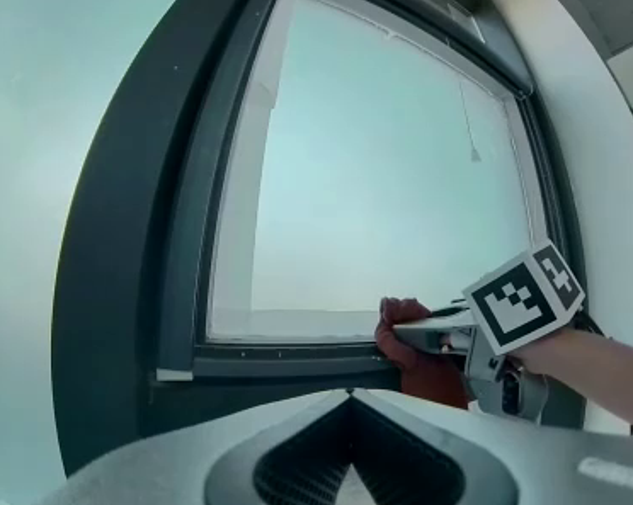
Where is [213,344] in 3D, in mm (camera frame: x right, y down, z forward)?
(-108, 94, 251)

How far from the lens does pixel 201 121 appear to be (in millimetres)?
258

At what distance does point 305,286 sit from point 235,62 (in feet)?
1.020

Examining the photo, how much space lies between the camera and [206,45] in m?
0.247

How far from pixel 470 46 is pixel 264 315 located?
83.1 centimetres

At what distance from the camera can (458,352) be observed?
21.8cm

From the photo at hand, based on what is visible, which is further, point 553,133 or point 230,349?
point 553,133

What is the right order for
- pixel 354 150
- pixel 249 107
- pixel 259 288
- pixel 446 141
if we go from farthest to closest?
pixel 446 141
pixel 354 150
pixel 249 107
pixel 259 288

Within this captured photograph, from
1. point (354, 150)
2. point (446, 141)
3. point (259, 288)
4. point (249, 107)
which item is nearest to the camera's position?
point (259, 288)

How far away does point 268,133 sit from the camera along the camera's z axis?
0.376m

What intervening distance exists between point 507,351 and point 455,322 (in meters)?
0.062

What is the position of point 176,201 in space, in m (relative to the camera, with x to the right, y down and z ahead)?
(-0.136, -0.050, 0.235)

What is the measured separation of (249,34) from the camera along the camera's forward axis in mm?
303

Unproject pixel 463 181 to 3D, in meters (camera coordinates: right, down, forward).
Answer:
(0.323, -0.164, 0.510)

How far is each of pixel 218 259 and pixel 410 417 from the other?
29.4 cm

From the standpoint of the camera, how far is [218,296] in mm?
311

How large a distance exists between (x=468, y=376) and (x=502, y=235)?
19.12 inches

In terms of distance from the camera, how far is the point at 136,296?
0.605 ft

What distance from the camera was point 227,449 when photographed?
0.062 metres

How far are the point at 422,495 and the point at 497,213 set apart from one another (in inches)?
25.72

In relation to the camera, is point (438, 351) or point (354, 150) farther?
point (354, 150)

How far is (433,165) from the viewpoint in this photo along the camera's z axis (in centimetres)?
48.4
